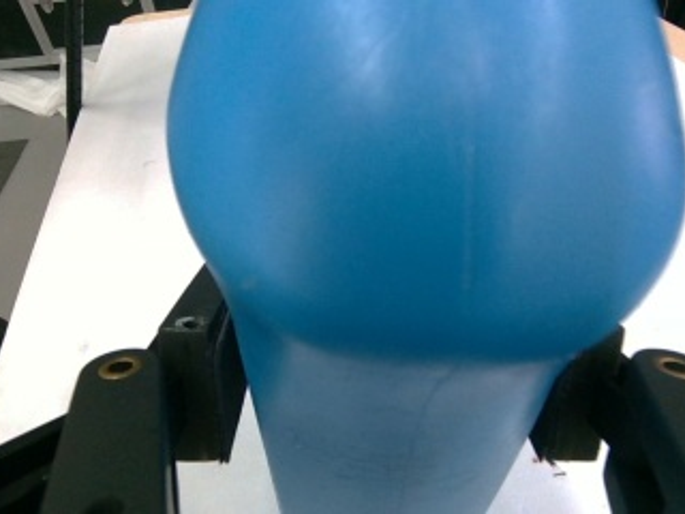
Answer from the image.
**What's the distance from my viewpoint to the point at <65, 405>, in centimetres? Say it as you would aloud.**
Nineteen centimetres.

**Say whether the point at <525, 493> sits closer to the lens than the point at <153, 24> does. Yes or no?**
Yes.

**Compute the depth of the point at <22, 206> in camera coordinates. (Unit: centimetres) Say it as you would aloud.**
One hundred thirty-one centimetres.

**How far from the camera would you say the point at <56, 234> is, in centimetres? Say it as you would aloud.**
Twenty-seven centimetres.

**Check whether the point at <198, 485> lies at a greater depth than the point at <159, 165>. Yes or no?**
No.

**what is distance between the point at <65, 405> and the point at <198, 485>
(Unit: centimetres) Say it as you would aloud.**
Seven centimetres.

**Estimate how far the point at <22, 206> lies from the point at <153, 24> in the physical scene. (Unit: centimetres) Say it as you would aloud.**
One hundred ten centimetres.

